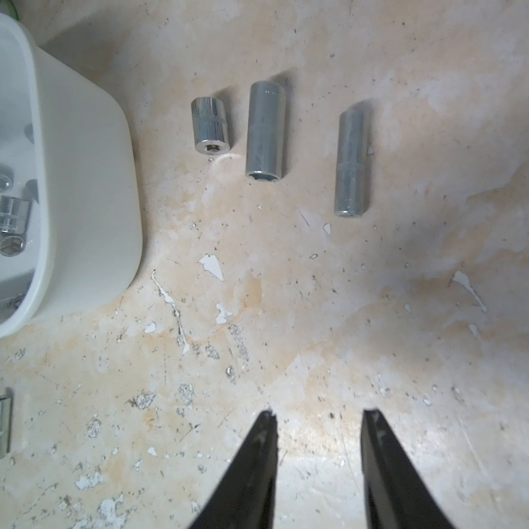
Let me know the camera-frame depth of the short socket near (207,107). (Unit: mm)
Around 169 millimeters.
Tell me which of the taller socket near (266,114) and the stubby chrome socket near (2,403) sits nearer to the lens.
The taller socket.
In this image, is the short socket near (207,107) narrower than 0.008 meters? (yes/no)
No.
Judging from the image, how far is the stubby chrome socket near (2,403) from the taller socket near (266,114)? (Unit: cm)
Around 31.1 centimeters.
